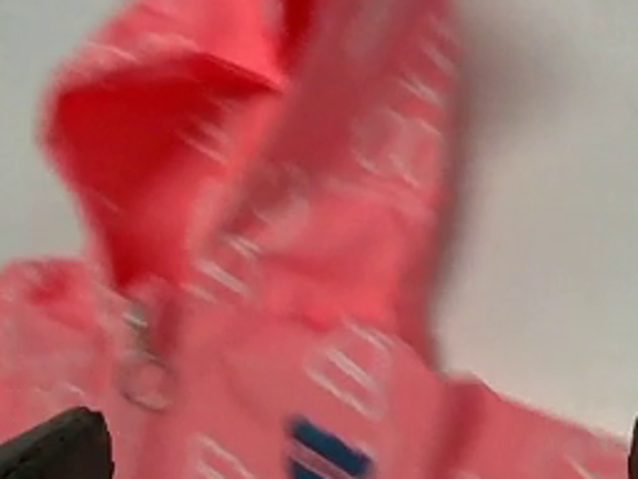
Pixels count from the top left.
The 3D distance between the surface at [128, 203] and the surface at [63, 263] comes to 73mm.
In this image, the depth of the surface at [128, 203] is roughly 448mm.
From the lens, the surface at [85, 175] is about 436mm away.
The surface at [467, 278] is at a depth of 430mm.
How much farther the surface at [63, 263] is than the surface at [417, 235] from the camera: 79mm.
